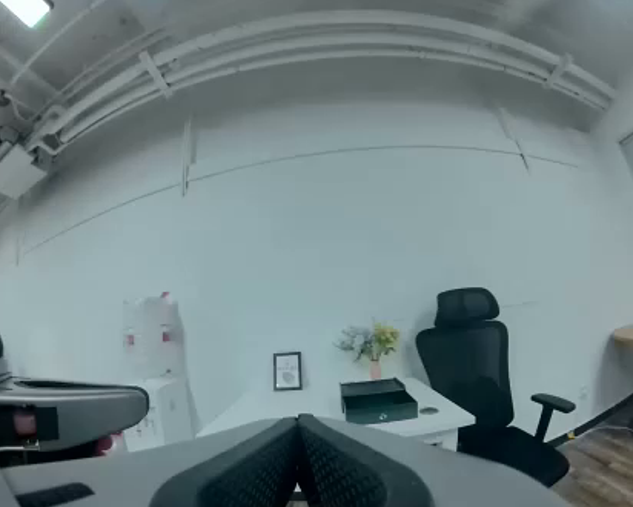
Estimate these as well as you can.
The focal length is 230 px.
I need the actual distance from pixel (265,248) to pixel (335,220), not the on-screen one.
A. 1.4 feet B. 0.4 feet C. 0.8 feet D. 2.7 feet
A
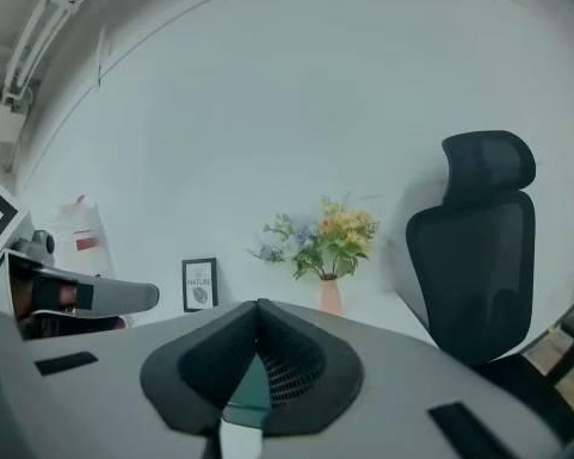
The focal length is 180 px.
I need the actual distance from pixel (265,198) to pixel (142,136), not the on-screen one.
A. 0.6 feet B. 2.1 feet C. 1.1 feet D. 3.9 feet
B
